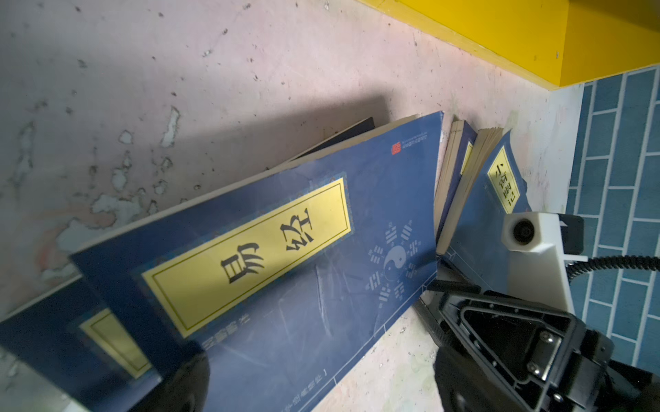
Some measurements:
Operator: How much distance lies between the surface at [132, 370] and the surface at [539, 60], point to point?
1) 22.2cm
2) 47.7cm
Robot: 2)
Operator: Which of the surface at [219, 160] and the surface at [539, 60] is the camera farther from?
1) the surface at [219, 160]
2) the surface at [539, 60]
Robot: 2)
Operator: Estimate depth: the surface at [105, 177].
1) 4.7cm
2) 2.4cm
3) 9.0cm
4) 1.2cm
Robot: 3)
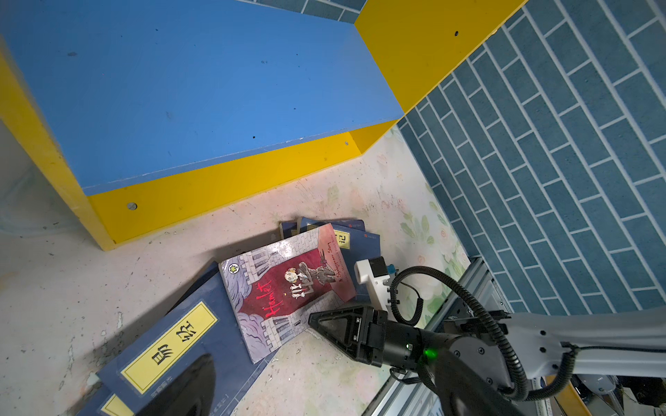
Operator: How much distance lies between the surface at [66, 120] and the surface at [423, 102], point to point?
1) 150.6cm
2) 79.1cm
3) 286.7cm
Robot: 2)
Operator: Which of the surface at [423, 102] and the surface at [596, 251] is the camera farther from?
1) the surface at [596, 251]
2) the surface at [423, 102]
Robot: 2)
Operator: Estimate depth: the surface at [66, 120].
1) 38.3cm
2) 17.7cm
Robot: 2)
